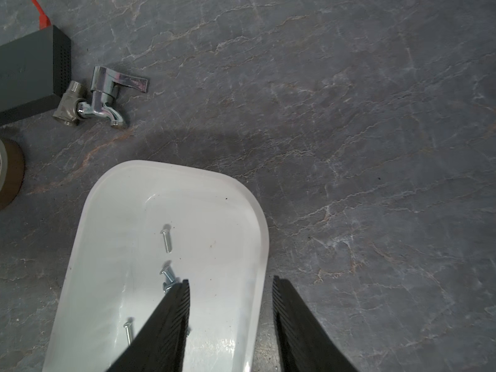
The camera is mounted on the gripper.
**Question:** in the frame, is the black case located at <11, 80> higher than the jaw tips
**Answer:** Yes

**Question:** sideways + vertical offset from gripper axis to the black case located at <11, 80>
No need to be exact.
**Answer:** 309 mm left; 74 mm up

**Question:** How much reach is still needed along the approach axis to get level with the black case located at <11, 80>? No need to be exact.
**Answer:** Roughly 252 mm

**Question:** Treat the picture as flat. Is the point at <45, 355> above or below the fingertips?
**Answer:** Below

